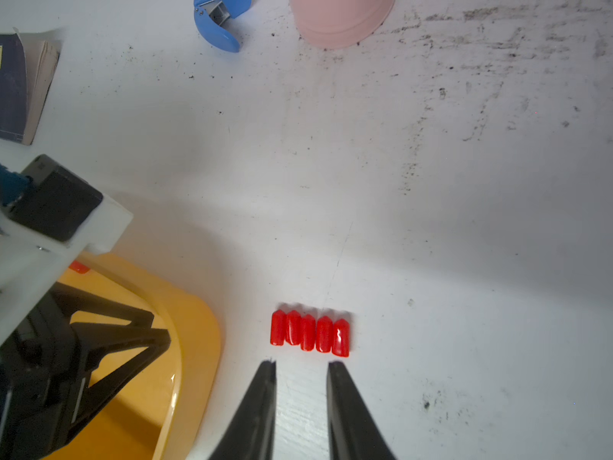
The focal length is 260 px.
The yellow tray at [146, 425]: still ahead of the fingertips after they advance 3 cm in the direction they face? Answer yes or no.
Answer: yes
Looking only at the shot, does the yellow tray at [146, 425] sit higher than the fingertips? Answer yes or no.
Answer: no
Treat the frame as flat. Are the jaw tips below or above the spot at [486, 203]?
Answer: below
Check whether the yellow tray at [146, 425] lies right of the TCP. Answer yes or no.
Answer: no
